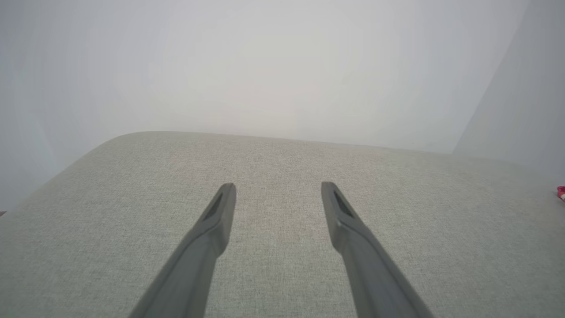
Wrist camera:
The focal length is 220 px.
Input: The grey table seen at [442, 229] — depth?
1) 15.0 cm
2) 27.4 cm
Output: 2
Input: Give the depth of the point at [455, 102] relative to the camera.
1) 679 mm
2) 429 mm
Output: 1
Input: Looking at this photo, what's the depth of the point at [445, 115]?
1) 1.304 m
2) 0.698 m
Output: 2
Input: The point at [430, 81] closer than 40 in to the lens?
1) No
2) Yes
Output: 2
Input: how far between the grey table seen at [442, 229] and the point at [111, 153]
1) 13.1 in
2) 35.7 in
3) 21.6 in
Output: 3
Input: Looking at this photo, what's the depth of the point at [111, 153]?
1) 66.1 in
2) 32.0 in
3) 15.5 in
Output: 3
